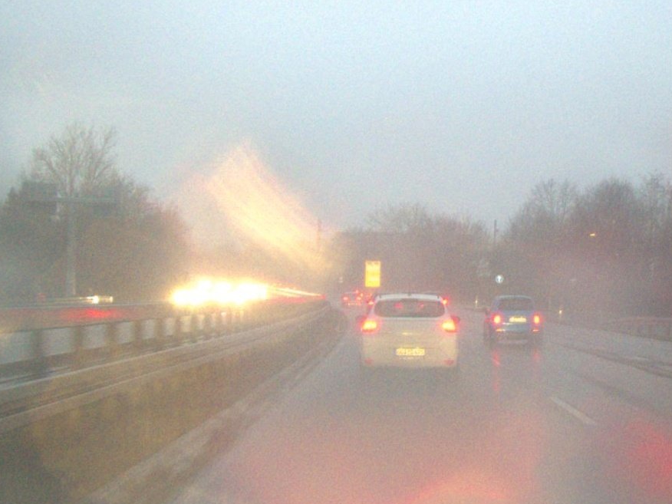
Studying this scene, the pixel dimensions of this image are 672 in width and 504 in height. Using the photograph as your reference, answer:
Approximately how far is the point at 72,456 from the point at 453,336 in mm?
10466

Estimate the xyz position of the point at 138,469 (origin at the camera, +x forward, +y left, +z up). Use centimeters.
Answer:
(1013, 159, -168)

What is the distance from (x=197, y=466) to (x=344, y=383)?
9.02 m

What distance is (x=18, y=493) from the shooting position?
8913 millimetres

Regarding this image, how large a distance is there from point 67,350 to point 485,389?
9331 millimetres

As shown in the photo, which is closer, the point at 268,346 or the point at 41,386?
the point at 41,386

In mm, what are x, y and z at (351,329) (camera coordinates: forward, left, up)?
(20124, -253, -1198)

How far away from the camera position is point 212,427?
13673 millimetres

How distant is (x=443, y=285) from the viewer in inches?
791

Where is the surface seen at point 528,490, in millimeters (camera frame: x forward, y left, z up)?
(9616, -1514, -1790)

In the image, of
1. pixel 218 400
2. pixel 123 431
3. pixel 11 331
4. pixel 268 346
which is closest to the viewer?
pixel 11 331

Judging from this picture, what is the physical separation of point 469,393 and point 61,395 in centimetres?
1120

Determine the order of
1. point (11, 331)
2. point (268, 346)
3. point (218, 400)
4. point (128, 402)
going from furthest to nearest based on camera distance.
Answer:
point (268, 346)
point (218, 400)
point (128, 402)
point (11, 331)

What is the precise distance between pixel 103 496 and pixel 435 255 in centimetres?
1177

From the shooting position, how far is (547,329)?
35996 millimetres

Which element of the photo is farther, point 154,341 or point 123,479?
point 154,341

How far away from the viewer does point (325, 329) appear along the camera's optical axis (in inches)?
800

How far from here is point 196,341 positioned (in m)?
18.7

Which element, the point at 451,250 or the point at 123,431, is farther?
the point at 451,250

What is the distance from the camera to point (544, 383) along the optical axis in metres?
35.7

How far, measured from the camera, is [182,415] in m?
14.9

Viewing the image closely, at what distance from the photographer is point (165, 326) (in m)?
16.3

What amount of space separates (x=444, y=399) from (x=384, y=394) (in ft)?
3.18
